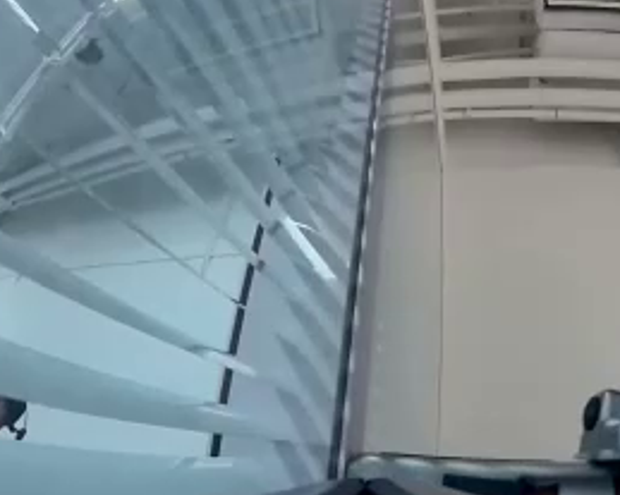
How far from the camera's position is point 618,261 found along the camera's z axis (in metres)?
1.308

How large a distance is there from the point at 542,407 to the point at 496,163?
1263 millimetres

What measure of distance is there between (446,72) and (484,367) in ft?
4.326

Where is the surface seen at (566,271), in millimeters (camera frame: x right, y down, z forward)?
(1134, 85, 1371)

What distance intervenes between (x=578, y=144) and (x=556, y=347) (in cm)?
121.6

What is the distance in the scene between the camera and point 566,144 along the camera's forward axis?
1.713 meters

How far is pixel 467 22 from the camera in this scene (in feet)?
5.656

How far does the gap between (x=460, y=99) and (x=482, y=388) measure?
131.7cm

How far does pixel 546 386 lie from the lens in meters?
1.170

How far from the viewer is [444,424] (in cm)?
122.3

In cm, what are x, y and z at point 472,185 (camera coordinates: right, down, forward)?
(83.0, -33.6, 174.7)

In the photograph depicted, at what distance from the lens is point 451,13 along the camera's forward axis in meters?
1.731

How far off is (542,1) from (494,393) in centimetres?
170.4

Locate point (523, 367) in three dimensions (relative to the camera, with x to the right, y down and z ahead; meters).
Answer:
(0.847, 0.469, 1.237)

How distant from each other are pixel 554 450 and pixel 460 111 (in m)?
1.573

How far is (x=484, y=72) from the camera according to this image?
4.824 feet

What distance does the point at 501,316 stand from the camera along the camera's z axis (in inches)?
53.74

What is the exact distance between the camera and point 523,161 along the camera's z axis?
1740 mm
